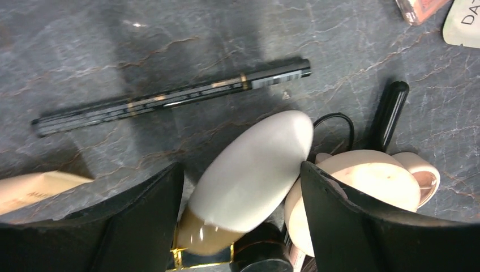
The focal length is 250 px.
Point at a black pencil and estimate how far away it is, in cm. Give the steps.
Location: (170, 97)
Opposite edges: (32, 127), (310, 64)
Size in pixels = sqrt((310 - 32)^2 + (127 - 64)^2) = 285 px
Physical size: about 14.1 cm
Depth = focal length * physical size / size in pixels = 250 * 14.1 / 285 = 12.4 cm
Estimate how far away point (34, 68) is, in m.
0.111
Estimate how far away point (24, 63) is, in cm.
11.0
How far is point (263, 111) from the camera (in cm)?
14.3
